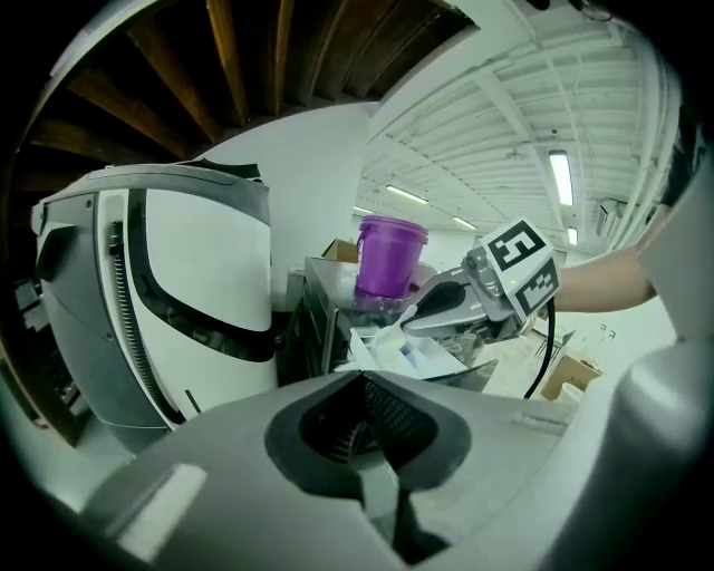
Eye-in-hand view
[request] Give me the direct distance from the scoop at (393, 329) to the point at (348, 144). Answer in cm.
[reply] 192.8
[request] Is the scoop at (393, 329) located more distant from the camera compared to the point at (319, 280)?
[reply] nope
[request] quick q: the point at (234, 303) under 81 centimetres from the cam?
[reply] yep
[request] How far away does the point at (278, 155) sit from the point where this was shot (cm)?
[reply] 115.0
